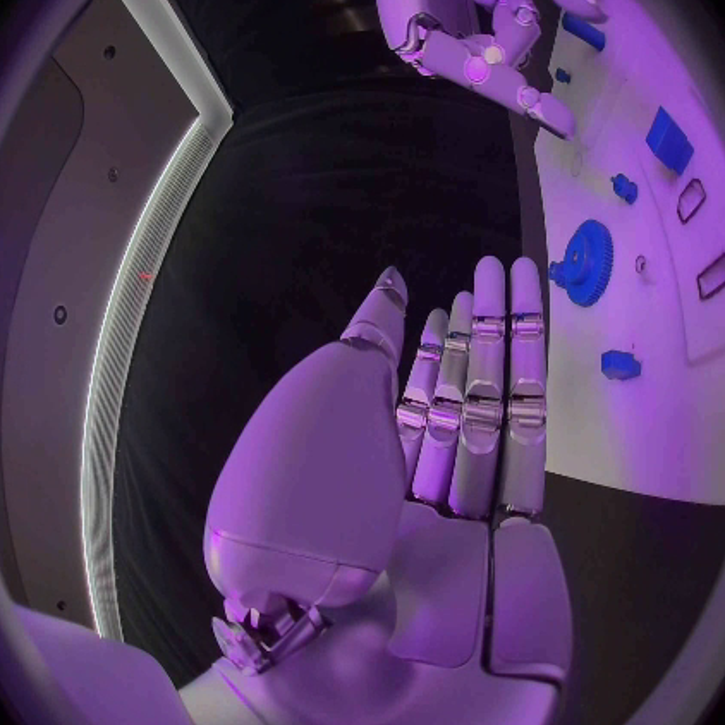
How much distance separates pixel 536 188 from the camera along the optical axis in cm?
24.3

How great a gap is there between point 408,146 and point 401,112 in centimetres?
18.2

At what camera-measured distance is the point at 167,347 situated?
752mm

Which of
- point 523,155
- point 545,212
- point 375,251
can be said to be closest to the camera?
point 545,212

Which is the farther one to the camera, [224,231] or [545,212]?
[224,231]

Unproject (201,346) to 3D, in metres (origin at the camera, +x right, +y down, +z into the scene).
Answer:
(-0.561, -0.045, 0.701)

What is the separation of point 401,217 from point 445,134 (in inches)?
13.63

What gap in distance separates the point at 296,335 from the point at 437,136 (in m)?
0.708

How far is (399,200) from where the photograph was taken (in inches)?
24.25

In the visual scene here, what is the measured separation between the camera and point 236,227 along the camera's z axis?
2.468 feet

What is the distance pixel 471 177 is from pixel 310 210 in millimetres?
514

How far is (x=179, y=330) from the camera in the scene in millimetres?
746

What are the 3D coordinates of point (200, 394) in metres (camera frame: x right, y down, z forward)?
(-0.547, 0.086, 0.672)

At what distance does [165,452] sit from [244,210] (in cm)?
80.4

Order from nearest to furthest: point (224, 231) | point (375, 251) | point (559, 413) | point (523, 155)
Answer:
1. point (559, 413)
2. point (523, 155)
3. point (375, 251)
4. point (224, 231)

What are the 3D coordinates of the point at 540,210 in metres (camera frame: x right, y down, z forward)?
(0.242, -0.166, 0.235)

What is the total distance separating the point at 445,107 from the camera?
64.5 cm

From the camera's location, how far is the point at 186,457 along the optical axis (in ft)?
2.132

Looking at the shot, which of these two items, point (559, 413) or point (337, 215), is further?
point (337, 215)

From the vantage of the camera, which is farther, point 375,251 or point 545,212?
point 375,251

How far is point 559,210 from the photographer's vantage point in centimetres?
19.0

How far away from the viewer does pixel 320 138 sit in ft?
2.411

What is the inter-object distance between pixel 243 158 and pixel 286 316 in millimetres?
757
